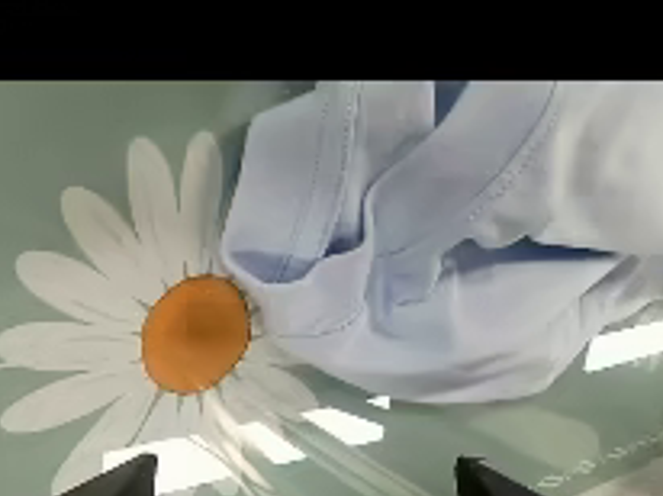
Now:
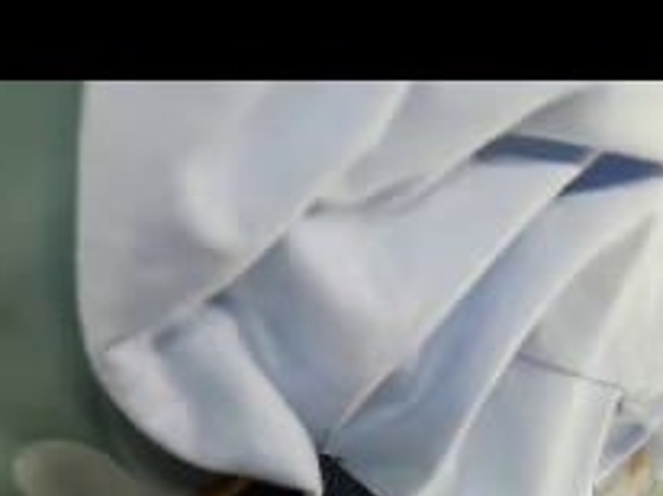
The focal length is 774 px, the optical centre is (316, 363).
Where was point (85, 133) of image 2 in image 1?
out of view
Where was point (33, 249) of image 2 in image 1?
out of view
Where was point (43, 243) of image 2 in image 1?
out of view
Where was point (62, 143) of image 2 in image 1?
out of view
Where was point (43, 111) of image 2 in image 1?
out of view
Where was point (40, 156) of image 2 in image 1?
out of view
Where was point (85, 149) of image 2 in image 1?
out of view
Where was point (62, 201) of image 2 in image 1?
out of view
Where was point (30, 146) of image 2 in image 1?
out of view
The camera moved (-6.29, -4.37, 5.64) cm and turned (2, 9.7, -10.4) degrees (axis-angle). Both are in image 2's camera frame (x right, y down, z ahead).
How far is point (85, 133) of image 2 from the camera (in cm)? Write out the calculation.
In image 1: out of view, so can't triangulate
Depth by eye ≈ 10.6 cm
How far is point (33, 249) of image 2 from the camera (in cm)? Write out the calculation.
In image 1: out of view, so can't triangulate
Depth by eye ≈ 10.8 cm
